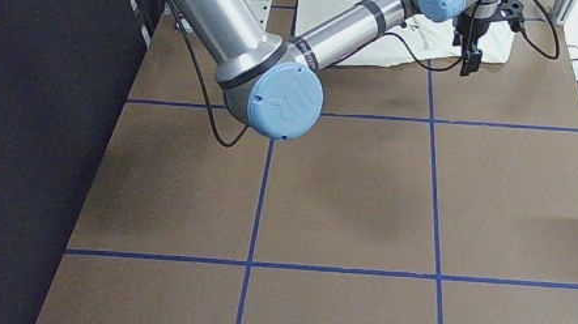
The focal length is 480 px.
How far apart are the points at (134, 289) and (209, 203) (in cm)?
23.0
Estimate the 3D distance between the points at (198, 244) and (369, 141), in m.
0.462
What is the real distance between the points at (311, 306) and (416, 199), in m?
0.334
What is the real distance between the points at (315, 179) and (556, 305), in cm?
57.1
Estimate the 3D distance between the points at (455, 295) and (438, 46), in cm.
69.4
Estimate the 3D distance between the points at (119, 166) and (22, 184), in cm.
22.4
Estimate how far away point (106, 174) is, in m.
1.137
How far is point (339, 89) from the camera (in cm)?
129.5
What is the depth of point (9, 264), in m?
0.928
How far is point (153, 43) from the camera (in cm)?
138.3
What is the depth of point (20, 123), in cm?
92.8
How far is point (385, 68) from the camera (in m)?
1.334
